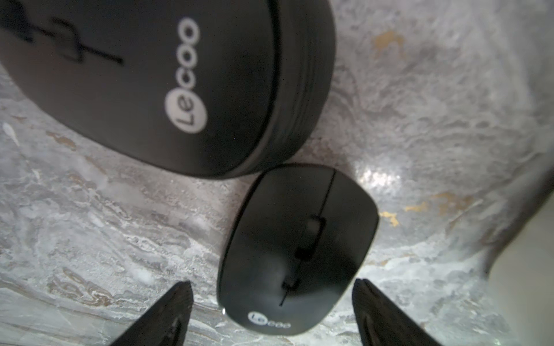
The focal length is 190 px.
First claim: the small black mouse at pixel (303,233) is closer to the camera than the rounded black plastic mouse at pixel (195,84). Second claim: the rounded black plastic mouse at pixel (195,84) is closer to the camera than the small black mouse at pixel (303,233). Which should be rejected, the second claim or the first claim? The first claim
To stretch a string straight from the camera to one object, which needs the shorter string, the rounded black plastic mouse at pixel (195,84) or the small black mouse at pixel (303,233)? The rounded black plastic mouse
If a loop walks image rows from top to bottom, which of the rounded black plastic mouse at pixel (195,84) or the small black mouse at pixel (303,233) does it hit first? The rounded black plastic mouse
